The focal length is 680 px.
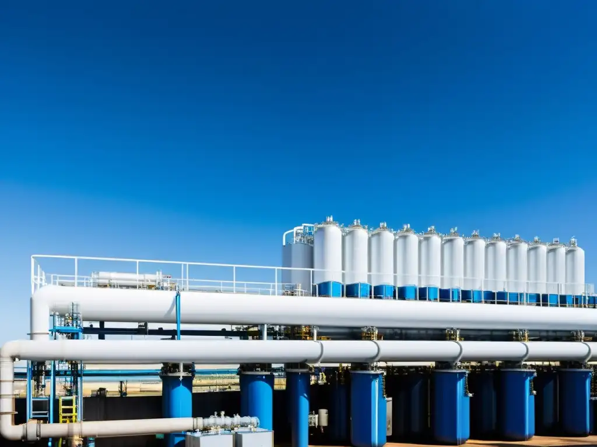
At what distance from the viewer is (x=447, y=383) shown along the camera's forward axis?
2877 cm

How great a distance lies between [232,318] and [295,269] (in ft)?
14.5

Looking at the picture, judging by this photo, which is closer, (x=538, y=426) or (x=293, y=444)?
(x=293, y=444)

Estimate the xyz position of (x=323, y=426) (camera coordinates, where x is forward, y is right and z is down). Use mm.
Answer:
(29094, 1084, 8685)

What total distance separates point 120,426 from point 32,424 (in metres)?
2.62

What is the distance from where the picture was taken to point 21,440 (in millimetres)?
22531

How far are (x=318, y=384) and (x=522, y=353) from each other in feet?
30.1

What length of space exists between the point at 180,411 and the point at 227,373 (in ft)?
98.3

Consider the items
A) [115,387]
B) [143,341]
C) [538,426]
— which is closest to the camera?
[143,341]

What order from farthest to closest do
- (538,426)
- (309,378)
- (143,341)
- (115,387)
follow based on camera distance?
1. (115,387)
2. (538,426)
3. (309,378)
4. (143,341)

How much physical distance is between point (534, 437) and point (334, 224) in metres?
13.7

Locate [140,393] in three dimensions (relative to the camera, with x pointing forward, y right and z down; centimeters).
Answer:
(3894, -906, 972)

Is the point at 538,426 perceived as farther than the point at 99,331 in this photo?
Yes

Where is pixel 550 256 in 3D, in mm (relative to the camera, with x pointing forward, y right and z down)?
(36625, 13537, 1804)

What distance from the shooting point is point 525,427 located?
98.5 feet

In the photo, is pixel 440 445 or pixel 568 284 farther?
pixel 568 284

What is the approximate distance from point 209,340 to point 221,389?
293 inches

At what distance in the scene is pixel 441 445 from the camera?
93.9 feet

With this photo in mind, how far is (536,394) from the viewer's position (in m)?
33.5

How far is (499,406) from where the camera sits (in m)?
31.1

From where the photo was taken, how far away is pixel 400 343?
27.0 metres

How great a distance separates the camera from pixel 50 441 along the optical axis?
21531 mm

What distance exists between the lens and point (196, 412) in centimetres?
2847
